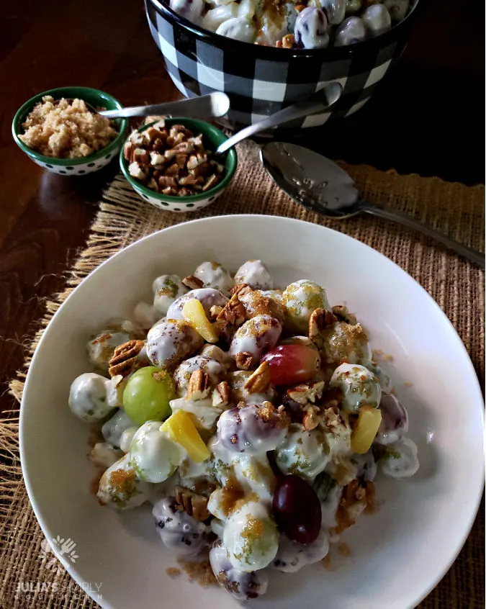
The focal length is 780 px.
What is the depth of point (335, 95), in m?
0.395
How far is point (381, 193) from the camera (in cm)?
43.7
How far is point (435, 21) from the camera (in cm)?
54.2
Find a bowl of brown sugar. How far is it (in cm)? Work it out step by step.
Pixel: (69, 129)
Edge pixels: (11, 127), (125, 132)
Span in the image = sqrt((125 - 11)^2 + (132 - 127)^2) = 114 px
Physical span: about 6.1 cm
Distance from the camera = focal length * physical span / span in the image = 780 * 6.1 / 114 = 41.7 cm
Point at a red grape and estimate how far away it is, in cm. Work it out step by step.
Pixel: (297, 510)
Edge pixels: (286, 476), (307, 543)
Span in the image = sqrt((307 - 286)^2 + (543 - 476)^2) = 70 px
Physical span: about 2.7 cm
Distance from the camera = focal length * physical span / span in the image = 780 * 2.7 / 70 = 30.1 cm
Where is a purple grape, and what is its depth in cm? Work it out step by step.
Pixel: (251, 429)
Edge pixels: (217, 430), (286, 428)
Span in the image = sqrt((286 - 217)^2 + (430 - 428)^2) = 69 px
Physical span: about 2.7 cm
Distance from the camera = focal length * physical span / span in the image = 780 * 2.7 / 69 = 30.5 cm
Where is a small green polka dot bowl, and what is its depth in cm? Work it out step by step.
Pixel: (194, 199)
Edge pixels: (147, 201), (226, 139)
Span in the image = sqrt((226 - 147)^2 + (201 - 139)^2) = 100 px
Physical span: about 5.2 cm
Distance from the camera = focal length * physical span / span in the image = 780 * 5.2 / 100 = 40.6 cm
